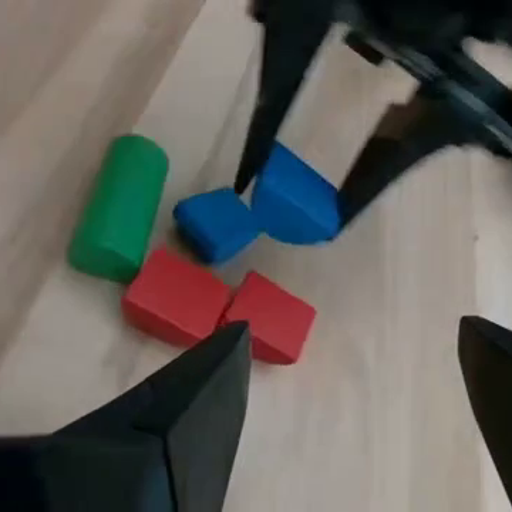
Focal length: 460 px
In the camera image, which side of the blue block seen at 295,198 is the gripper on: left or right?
Right
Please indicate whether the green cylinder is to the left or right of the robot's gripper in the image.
Left
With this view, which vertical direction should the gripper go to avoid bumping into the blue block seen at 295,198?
Down
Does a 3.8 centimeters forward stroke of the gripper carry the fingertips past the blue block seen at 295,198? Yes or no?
No
